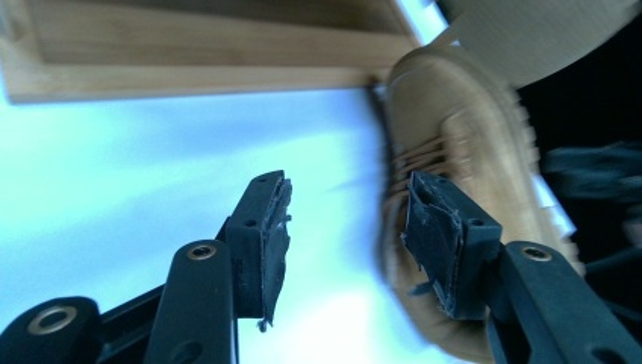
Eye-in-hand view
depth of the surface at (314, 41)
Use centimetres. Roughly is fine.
Roughly 35 centimetres.
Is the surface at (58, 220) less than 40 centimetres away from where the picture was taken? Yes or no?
Yes
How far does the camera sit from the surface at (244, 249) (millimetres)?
About 76 millimetres from the camera.
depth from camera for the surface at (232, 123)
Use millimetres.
Roughly 265 millimetres from the viewpoint.
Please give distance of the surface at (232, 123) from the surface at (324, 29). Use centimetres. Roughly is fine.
Just about 18 centimetres.
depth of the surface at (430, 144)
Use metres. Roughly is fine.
0.29 metres.
